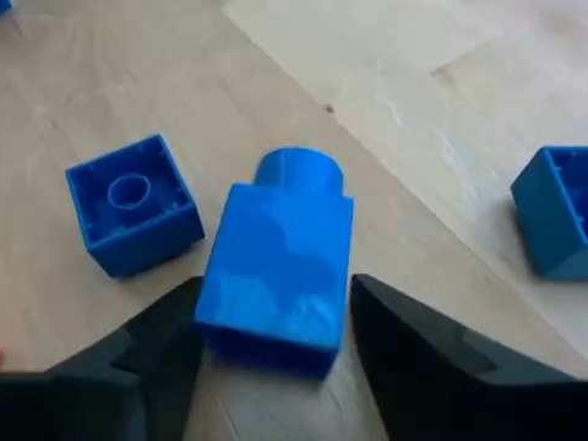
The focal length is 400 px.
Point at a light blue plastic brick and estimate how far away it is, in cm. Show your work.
Pixel: (271, 306)
Opposite edges: (215, 244), (347, 270)
Size in pixels = sqrt((347 - 215)^2 + (270 - 244)^2) = 135 px
Real size ≈ 3.0 cm
Distance = focal length * real size / size in pixels = 400 * 3.0 / 135 = 8.9 cm
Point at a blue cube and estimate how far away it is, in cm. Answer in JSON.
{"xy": [137, 216], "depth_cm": 11.3}
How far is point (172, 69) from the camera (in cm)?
18.0
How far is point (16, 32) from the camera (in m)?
0.210
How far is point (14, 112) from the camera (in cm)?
17.5
